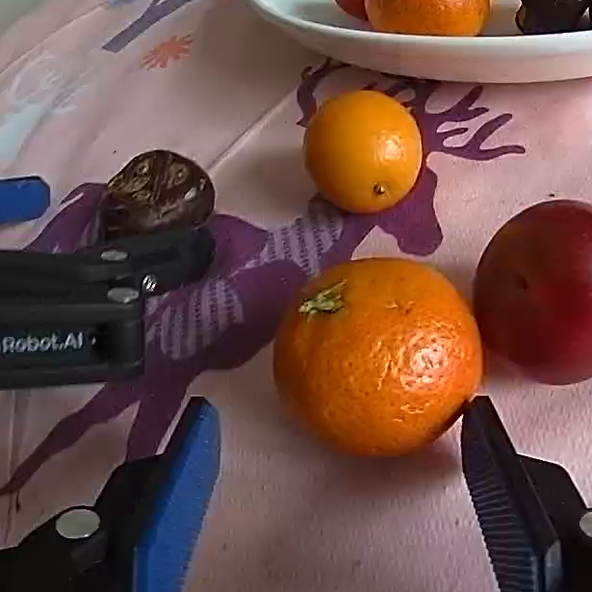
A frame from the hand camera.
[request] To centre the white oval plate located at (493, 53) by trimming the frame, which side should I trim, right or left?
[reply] left
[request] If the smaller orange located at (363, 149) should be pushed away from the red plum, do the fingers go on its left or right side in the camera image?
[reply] right
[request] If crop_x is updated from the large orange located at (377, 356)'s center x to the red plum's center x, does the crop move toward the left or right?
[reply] right
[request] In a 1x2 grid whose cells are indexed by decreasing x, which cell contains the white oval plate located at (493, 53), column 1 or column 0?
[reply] column 0
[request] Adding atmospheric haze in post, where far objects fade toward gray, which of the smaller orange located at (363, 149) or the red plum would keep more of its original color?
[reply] the red plum
